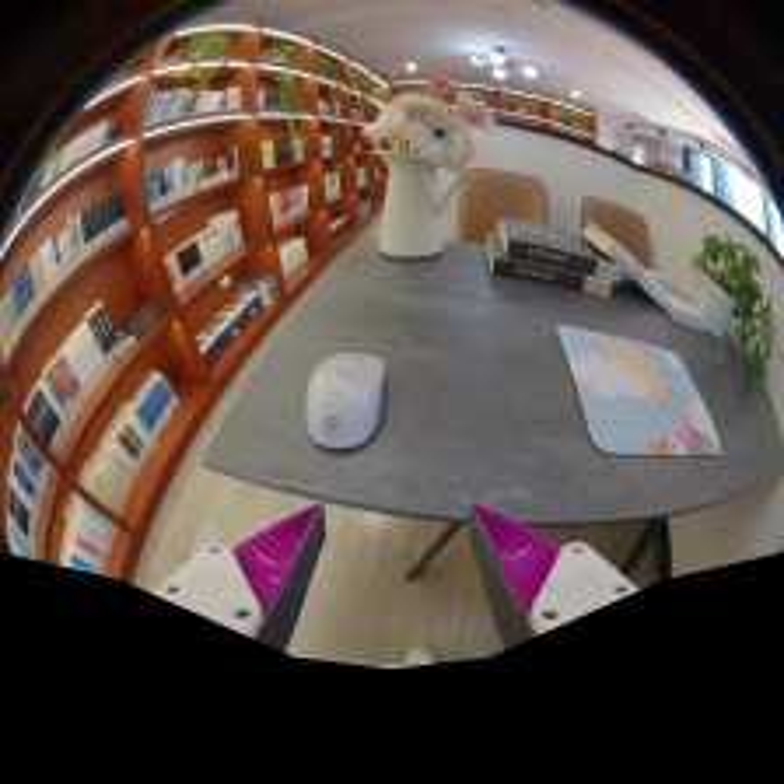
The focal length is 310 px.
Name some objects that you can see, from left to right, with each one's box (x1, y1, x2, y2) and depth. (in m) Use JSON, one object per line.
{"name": "black book", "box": [175, 242, 203, 276], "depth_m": 1.128}
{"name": "white computer mouse", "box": [304, 354, 385, 448], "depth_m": 0.246}
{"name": "white pitcher vase", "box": [378, 150, 444, 259], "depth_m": 0.482}
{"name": "brown chair", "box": [458, 168, 550, 242], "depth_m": 1.098}
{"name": "black book", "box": [486, 234, 612, 298], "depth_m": 0.468}
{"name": "black book", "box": [497, 217, 623, 280], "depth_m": 0.448}

